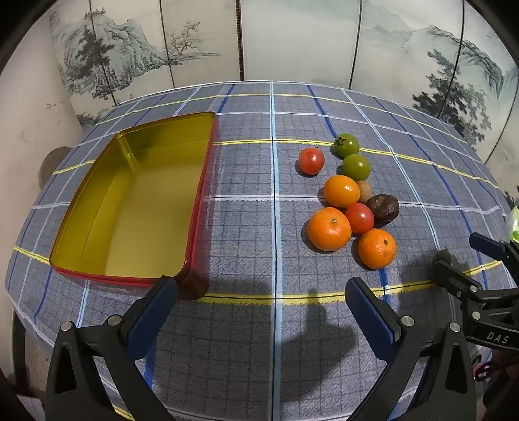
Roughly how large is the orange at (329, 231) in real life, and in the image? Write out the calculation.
Physical size ≈ 3.8 cm
Edge pixels: (319, 210), (338, 249)
Size in the image = sqrt((338 - 319)^2 + (249 - 210)^2) = 43 px
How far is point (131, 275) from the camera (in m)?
0.163
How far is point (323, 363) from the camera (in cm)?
12.0
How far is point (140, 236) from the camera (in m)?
0.188
